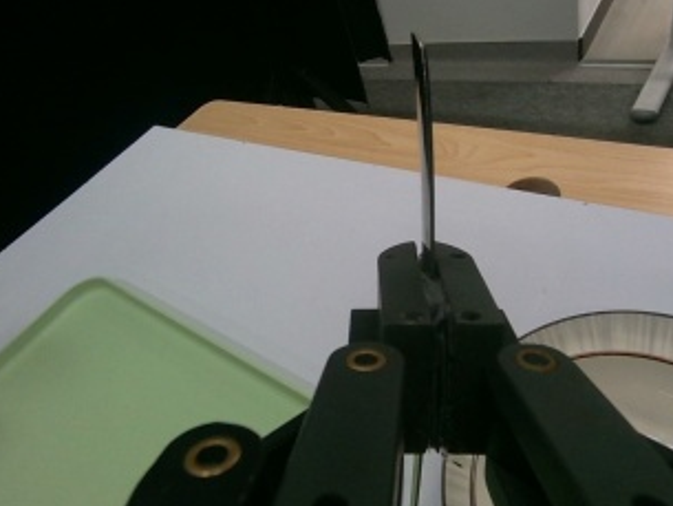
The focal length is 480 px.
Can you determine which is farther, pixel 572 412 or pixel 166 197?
pixel 166 197

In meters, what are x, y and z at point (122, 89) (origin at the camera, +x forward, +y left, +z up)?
(1.138, 0.483, 0.372)

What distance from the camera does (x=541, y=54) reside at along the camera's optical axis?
5.260 feet

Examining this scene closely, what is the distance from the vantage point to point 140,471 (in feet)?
1.101

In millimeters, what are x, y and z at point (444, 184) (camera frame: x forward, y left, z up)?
(417, -96, 60)

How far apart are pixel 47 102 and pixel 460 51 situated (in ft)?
4.527

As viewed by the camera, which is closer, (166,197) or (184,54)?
(166,197)

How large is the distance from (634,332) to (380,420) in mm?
244

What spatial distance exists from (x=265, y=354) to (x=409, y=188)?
19.0 centimetres

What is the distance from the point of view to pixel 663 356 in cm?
23.5

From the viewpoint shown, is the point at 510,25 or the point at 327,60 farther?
the point at 510,25

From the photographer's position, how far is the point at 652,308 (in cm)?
27.7

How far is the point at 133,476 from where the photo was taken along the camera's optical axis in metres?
0.335

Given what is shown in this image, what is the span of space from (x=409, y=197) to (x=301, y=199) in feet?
0.368

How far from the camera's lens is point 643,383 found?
0.713 ft

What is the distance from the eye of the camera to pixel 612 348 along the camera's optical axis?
0.251 metres

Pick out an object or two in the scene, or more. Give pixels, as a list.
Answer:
- thin spoon handle (426,157)

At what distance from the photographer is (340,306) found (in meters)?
0.368
